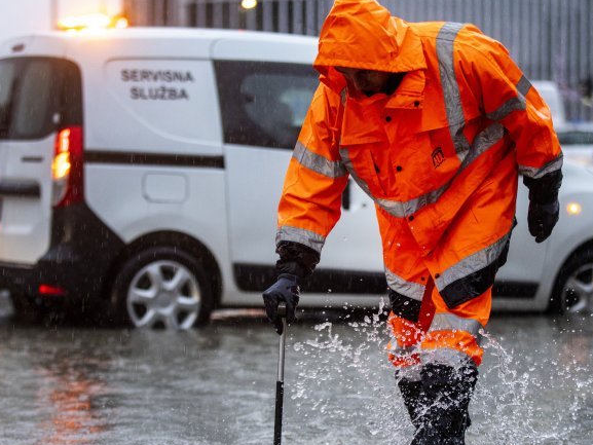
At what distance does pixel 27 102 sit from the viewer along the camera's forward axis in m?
9.01

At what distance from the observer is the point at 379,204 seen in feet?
16.3

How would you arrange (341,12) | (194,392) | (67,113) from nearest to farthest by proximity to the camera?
(341,12), (194,392), (67,113)

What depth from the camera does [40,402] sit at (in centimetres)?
661

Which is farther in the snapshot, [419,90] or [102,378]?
[102,378]

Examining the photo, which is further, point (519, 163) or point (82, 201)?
point (82, 201)

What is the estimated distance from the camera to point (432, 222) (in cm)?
490

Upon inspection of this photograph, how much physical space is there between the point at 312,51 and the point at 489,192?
4.51 metres

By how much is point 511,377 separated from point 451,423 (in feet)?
7.79

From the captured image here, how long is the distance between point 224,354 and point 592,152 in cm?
1587

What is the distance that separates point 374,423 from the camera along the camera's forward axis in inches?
231

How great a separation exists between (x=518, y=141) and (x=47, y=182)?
457 cm

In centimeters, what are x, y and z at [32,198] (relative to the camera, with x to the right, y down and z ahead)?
(-163, -15, 895)

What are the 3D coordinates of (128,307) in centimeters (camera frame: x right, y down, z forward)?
(-105, 53, 904)

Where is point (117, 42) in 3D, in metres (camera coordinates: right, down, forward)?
(-1.11, -1.11, 8.97)

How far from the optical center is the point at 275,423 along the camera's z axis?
4.95m

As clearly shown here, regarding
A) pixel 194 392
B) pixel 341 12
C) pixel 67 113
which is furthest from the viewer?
pixel 67 113

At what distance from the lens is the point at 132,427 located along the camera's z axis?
235 inches

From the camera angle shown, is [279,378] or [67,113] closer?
[279,378]

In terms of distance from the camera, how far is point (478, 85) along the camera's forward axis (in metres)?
4.78

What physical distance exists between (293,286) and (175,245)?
4147 mm

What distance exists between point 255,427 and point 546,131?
1838 millimetres

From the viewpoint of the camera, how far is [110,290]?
9.03 meters
